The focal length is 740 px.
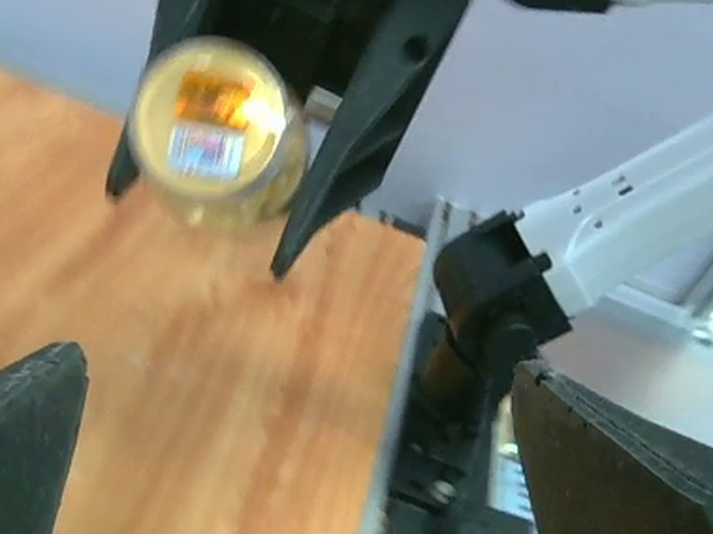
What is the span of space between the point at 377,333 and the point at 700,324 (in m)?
0.395

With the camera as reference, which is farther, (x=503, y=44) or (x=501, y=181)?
(x=501, y=181)

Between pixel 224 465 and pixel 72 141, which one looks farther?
pixel 72 141

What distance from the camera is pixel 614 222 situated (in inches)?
17.46

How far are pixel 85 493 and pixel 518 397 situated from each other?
32.9 cm

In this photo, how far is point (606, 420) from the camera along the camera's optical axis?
109 millimetres

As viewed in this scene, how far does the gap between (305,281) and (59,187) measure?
22.3 centimetres

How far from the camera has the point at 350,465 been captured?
0.484 metres

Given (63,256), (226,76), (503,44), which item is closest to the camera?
(226,76)

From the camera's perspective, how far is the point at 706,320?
2.629 feet

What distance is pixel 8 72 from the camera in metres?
0.721

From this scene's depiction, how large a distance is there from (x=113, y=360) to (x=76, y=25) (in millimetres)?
466

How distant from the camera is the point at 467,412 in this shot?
516mm

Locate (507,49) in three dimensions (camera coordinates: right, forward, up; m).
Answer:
(0.143, 0.718, 0.208)

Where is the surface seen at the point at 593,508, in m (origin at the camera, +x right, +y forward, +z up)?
(0.034, 0.108, -0.035)

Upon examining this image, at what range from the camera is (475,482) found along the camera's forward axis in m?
0.503

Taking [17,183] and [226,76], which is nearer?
[226,76]

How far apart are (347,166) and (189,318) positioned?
0.333m

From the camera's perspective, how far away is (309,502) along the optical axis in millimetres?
449

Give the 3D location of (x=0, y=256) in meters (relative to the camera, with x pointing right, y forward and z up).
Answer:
(-0.260, 0.518, 0.008)

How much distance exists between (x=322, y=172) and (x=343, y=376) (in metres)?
0.341

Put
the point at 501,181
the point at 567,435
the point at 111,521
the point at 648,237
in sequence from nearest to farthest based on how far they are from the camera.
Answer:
1. the point at 567,435
2. the point at 111,521
3. the point at 648,237
4. the point at 501,181

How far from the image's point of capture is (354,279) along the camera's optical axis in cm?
64.8
